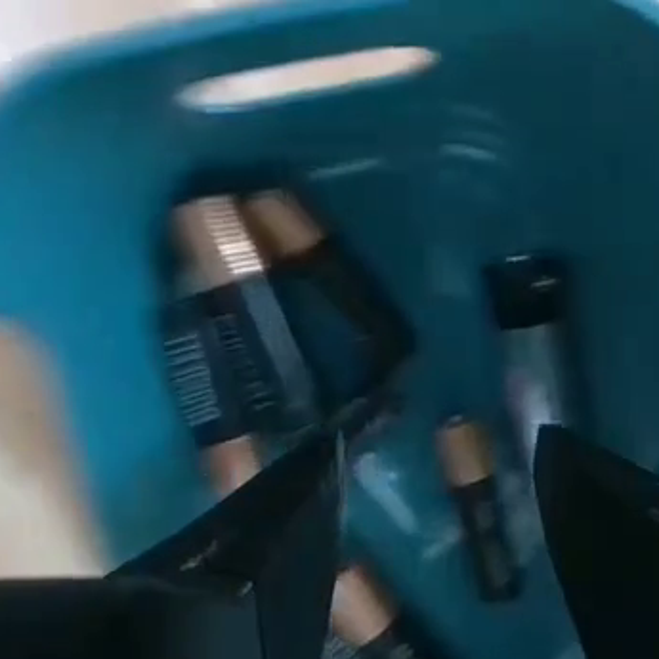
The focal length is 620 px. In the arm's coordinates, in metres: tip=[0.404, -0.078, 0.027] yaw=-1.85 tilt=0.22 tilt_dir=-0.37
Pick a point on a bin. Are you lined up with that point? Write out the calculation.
Bin: at (554, 144)
Where the gripper would land: (433, 410)
Gap right in the picture ≈ 0.025 m
Gap up in the picture ≈ 0.057 m
Picture right, in the arm's axes = (cos(yaw), sin(yaw)) = (cos(-1.85), sin(-1.85)) = (-0.276, -0.961)
Picture up, in the arm's axes = (-sin(yaw), cos(yaw)) = (0.961, -0.276)
Move = gap right × picture right + gap up × picture up = 0.025 × (-0.276, -0.961) + 0.057 × (0.961, -0.276) = (0.048, -0.040) m
New position = tip + move = (0.404, -0.078) + (0.048, -0.040) = (0.452, -0.118) m
Distance to move = √(0.048² + (-0.040)²) = 0.062 m
Lined up (within 0.02 m)? 0.062 ≥ 0.02, so no
